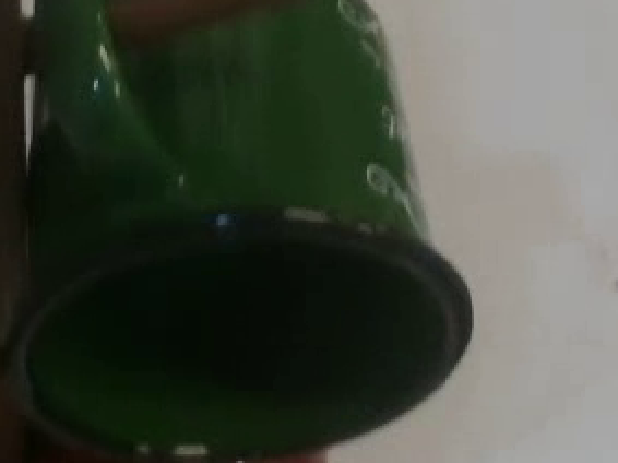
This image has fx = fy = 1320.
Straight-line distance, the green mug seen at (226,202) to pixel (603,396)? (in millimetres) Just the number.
314
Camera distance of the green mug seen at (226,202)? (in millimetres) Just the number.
213
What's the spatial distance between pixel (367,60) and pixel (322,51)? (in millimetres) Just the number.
12
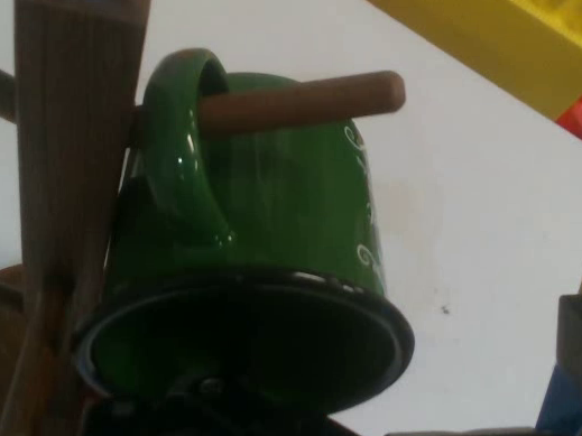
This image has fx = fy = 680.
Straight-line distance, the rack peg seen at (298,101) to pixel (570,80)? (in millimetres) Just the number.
799
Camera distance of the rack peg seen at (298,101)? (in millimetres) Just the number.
137
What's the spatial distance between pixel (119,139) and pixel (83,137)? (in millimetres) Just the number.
7
